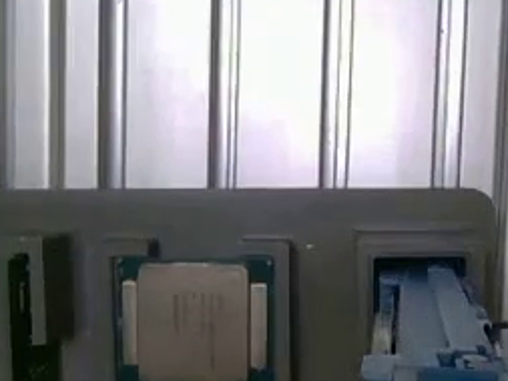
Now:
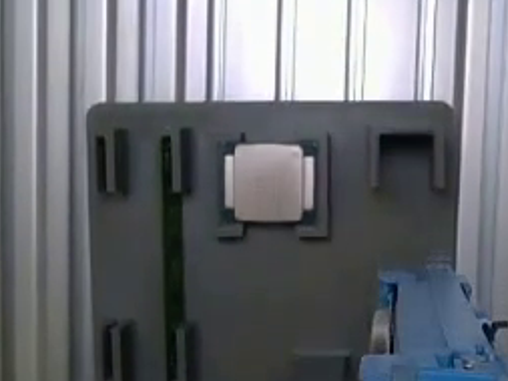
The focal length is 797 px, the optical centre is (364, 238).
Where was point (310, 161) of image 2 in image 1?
[261, 291]
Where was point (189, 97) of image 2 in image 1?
[71, 179]
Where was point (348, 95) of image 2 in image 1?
[325, 176]
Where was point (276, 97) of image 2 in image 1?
[209, 179]
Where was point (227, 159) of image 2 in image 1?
[127, 287]
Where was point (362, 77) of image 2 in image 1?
[347, 147]
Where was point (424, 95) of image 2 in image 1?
[447, 175]
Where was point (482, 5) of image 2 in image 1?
out of view
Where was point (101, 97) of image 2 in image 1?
out of view
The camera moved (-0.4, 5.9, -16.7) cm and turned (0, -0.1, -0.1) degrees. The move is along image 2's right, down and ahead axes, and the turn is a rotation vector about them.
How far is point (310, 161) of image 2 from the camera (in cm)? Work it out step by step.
In image 1: (261, 291)
Lens distortion: small
Without the rotation = (261, 291) rotated by (0, 0.1, 0.1) degrees = (262, 291)
Parallax in y = 291 - 161 = 130 px
Pixels from centre = 291 - 238 = 53 px
Depth = (focal length * move down - pixels from centre * move ahead) / parallax = (797 * 5.9 - 53 * (-16.7)) / 130 = (4702.3 - (-885.1)) / 130 = 5587.4 / 130 = 43.0 cm
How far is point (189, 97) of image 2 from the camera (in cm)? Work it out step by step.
In image 1: (71, 179)
Lens distortion: small
Without the rotation = (71, 179) rotated by (0, 0.1, 0.1) degrees = (73, 179)
Parallax in x = 73 - 189 = -116 px
Pixels from centre = 73 - 364 = -291 px
Depth = (focal length * move right - pixels from centre * move ahead) / parallax = (797 * (-0.4) - (-291) * (-16.7)) / (-116) = (-318.8 - 4859.7) / (-116) = -5178.5 / (-116) = 44.6 cm
